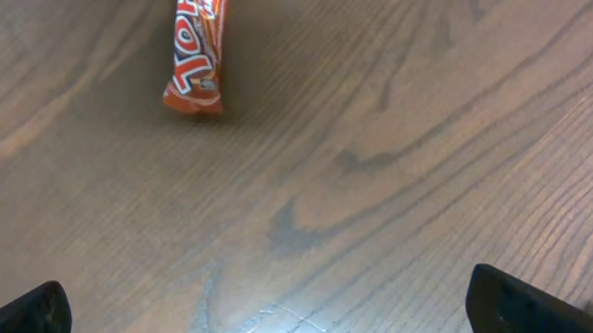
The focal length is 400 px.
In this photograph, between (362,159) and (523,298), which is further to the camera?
(362,159)

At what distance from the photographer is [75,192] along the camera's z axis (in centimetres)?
30.3

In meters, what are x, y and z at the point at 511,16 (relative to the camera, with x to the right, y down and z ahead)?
(0.171, -0.120, 0.334)

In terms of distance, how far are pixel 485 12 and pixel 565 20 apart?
6.1cm

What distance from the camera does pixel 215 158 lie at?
310mm

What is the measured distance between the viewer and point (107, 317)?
0.950 feet

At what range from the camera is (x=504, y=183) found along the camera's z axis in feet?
1.032

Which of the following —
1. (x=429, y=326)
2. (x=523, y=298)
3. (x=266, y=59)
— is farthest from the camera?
(x=266, y=59)

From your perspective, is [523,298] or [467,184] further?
[467,184]

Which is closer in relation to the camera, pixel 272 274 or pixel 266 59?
pixel 272 274

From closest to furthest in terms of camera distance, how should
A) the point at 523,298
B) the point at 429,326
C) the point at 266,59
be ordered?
the point at 523,298, the point at 429,326, the point at 266,59

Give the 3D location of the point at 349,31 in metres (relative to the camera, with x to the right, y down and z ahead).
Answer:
(0.042, -0.110, 0.329)

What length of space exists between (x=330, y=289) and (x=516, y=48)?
0.239 m

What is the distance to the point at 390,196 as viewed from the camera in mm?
310

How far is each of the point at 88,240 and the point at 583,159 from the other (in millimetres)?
384

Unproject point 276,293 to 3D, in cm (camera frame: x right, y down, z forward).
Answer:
(-1.6, 9.5, 29.7)

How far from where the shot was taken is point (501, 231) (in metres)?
0.309

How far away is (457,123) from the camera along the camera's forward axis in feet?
1.049

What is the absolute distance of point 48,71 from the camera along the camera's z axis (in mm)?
317

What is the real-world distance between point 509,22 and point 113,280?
37.3 cm

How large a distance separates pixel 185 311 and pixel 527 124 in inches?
11.70

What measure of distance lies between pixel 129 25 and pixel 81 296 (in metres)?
0.226

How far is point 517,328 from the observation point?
3.10 inches
